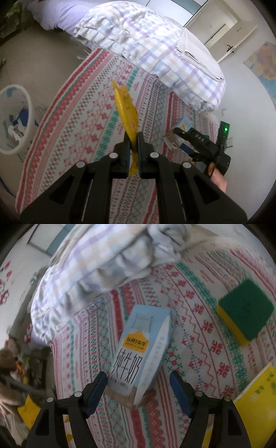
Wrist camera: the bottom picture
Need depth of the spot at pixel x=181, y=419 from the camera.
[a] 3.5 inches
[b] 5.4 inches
a

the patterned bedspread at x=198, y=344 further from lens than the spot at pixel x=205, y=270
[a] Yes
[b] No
b

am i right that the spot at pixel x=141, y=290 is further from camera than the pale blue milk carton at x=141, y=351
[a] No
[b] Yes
b

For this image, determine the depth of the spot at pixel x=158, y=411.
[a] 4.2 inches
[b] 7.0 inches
a

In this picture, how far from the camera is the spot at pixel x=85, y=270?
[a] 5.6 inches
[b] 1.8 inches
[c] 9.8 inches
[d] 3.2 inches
a

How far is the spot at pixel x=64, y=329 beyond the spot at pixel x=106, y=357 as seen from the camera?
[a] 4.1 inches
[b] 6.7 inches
a

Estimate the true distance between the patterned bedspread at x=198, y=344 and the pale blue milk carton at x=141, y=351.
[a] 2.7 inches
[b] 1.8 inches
a

